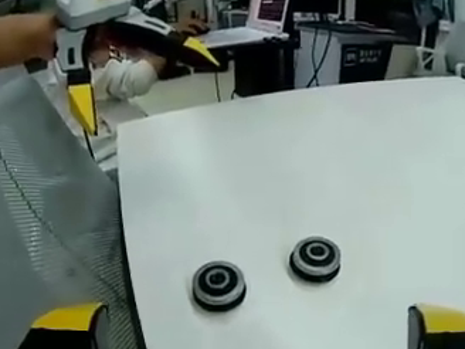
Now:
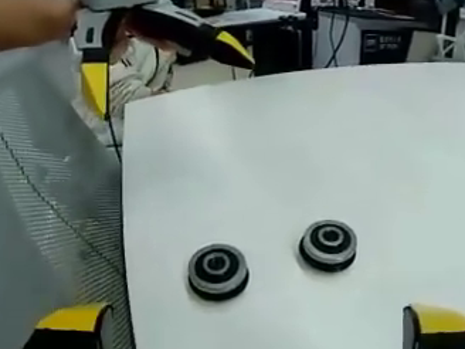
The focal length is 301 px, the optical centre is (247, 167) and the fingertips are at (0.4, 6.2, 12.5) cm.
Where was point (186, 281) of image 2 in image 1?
[191, 295]
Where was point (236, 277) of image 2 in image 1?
[235, 290]
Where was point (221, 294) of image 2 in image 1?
[222, 306]
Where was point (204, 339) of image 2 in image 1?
[210, 346]
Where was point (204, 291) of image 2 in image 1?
[208, 303]
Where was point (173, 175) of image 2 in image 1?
[168, 196]
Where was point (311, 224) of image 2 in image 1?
[299, 241]
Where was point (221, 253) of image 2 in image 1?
[221, 269]
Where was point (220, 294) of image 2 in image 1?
[221, 305]
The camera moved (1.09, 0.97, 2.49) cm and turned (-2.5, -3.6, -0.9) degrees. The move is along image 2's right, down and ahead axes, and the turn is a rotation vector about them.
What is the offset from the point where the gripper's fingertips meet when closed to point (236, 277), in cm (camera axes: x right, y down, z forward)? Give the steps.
Same point in image 1: (235, 290)
Lens distortion: small
Without the rotation = (235, 290) rotated by (2.5, 3.6, 0.9) degrees = (252, 275)
Parallax in x = 252 − 236 = 16 px
Pixels from centre = 252 − 247 = 5 px
Depth = (focal length × move right − pixels from centre × move ahead) ÷ parallax = (301 × 1.09 − 5 × 2.49) ÷ 16 = (328.09 − 12.45) ÷ 16 = 315.64 ÷ 16 = 19.7 cm
Right of the camera ≈ -0.8 cm
Down from the camera ≈ 7.6 cm
From the fingertips = (right, down, depth) − fingertips = (-0.8, 7.6, 19.7) − (0.4, 6.2, 12.5) = (-1.2, 1.4, 7.2) cm
Between the fingers? no
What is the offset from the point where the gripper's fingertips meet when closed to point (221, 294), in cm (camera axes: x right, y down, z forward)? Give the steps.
Same point in image 1: (222, 306)
Lens distortion: large, but it mostly cancels out here
Without the rotation = (222, 306) rotated by (2.5, 3.6, 0.9) degrees = (239, 290)
Parallax in x = 239 − 221 = 18 px
Pixels from centre = 239 − 247 = -8 px
Depth = (focal length × move right − pixels from centre × move ahead) ÷ parallax = (301 × 1.09 − (-8) × 2.49) ÷ 18 = (328.09 − (-19.92)) ÷ 18 = 348.01 ÷ 18 = 19.3 cm
Right of the camera ≈ -1.7 cm
Down from the camera ≈ 8.7 cm
From the fingertips = (right, down, depth) − fingertips = (-1.7, 8.7, 19.3) − (0.4, 6.2, 12.5) = (-2.1, 2.5, 6.8) cm
Between the fingers? no
